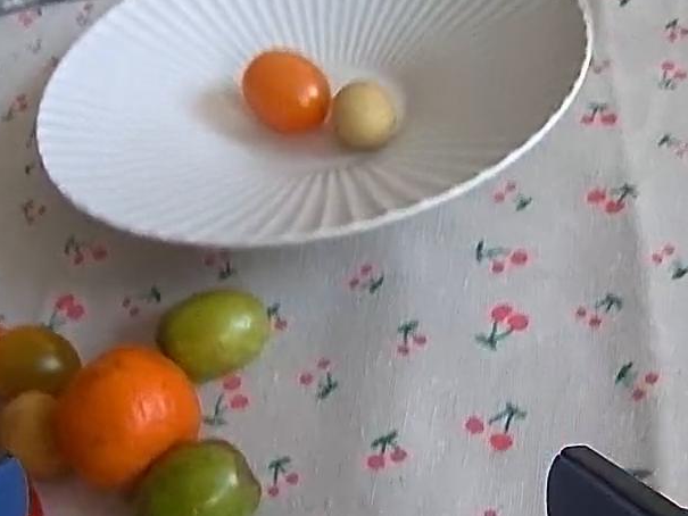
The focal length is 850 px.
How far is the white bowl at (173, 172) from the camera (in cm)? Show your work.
True size ≈ 21.0 cm
Opposite edges: (38, 147), (593, 18)
Apparent size = √((593 − 38)² + (147 − 18)²) = 570 px
Depth = focal length × true size ÷ apparent size = 850 × 21.0 ÷ 570 = 31.3 cm
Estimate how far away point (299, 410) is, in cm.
25.0
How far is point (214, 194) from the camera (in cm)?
30.1
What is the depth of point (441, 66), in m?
0.331
